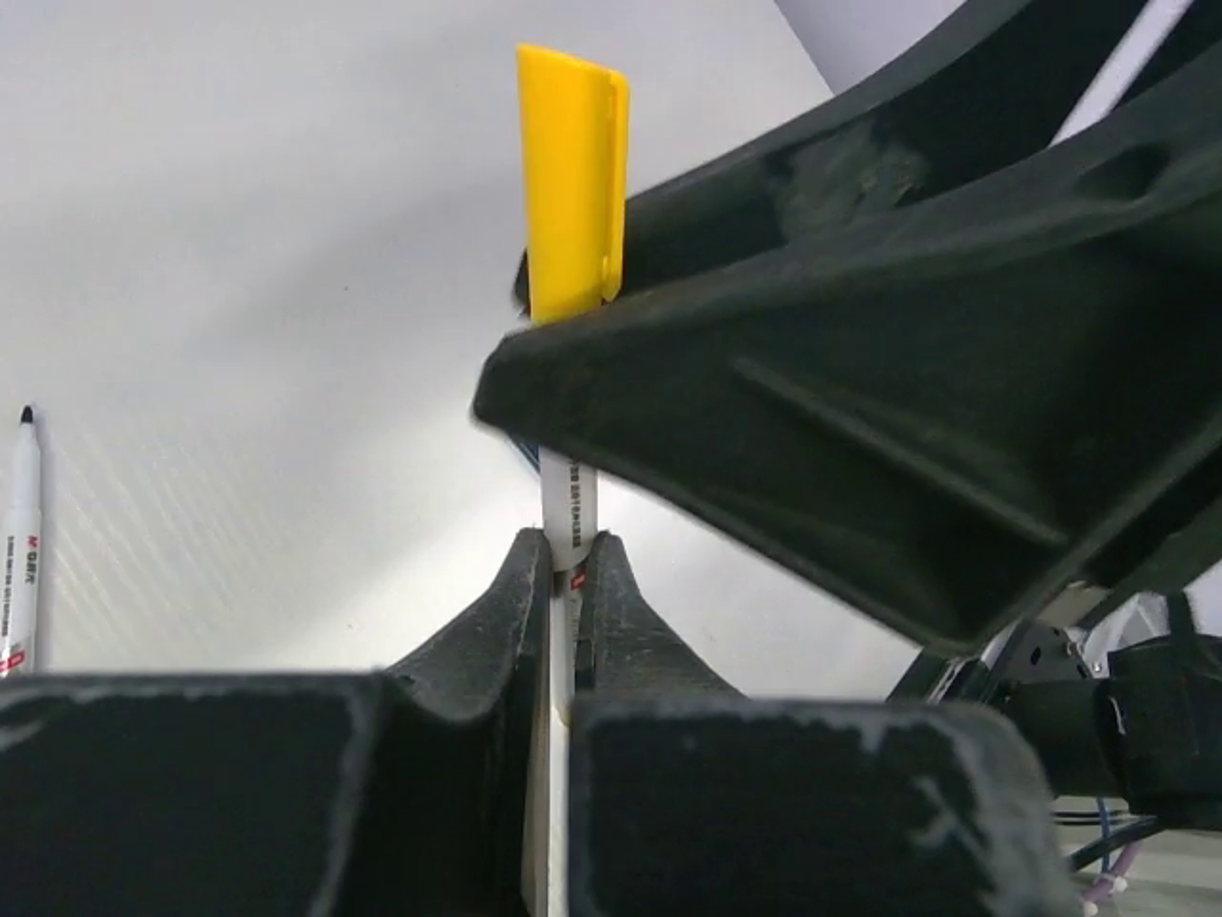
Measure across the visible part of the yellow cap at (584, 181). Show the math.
Actual size ≈ 1.4 cm
Edge pixels: (526, 184), (625, 179)
Size in the image = √((625 - 526)² + (184 - 179)²) = 99 px
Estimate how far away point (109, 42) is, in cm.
30.1
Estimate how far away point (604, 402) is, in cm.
10.2
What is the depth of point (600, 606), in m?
0.106
